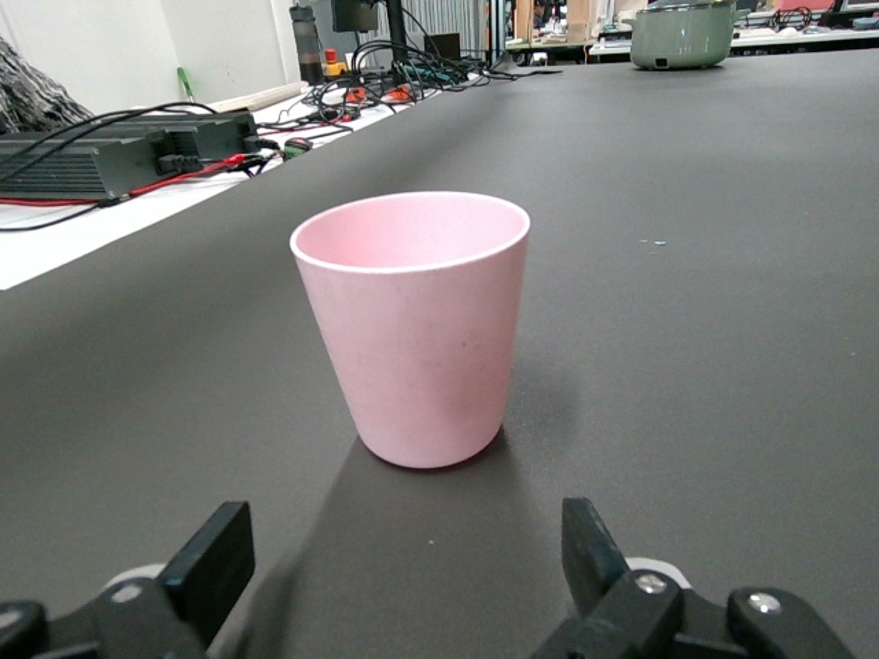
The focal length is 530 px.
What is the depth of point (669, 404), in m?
0.21
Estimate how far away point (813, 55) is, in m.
1.42
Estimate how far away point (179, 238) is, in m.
0.45
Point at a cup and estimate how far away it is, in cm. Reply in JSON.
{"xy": [415, 323], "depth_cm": 14.9}
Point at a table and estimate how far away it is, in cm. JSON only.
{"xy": [713, 273], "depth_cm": 31.2}
